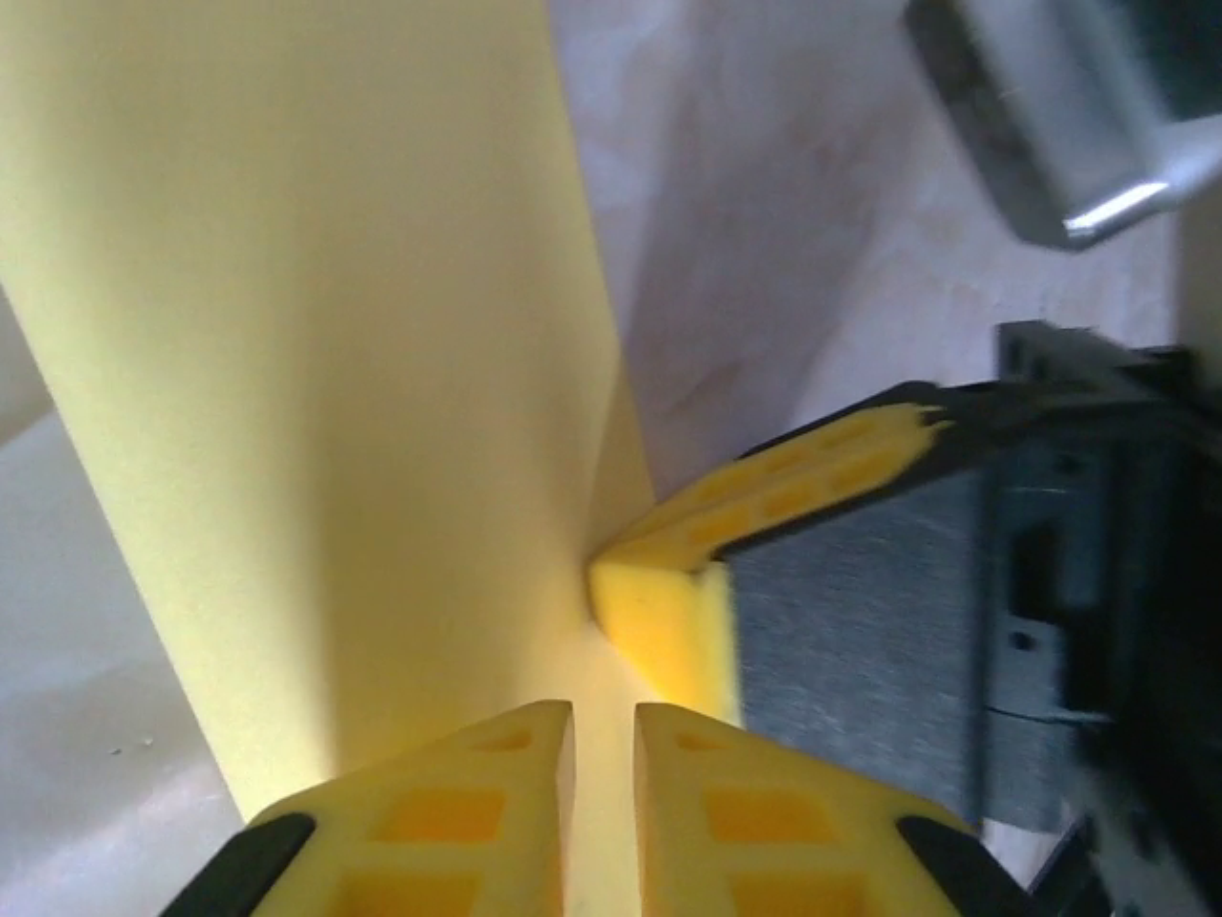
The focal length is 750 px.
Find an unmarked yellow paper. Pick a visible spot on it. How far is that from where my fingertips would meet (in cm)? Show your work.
Where the fingertips would meet: pixel (604, 739), depth ≈ 9.4 cm
Unmarked yellow paper: pixel (298, 258), depth ≈ 10.2 cm
Ahead = object depth - fingertip depth = 10.2 - 9.4 = 0.8 cm
Right of the fingertips ≈ -4.2 cm
Down from the fingertips ≈ -6.2 cm
Total distance = √(ahead² + right² + down²) = √(0.8² + (-4.2)² + (-6.2)²) = 7.5 cm
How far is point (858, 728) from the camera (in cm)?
10.6
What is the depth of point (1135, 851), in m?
0.093
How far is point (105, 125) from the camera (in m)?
0.087
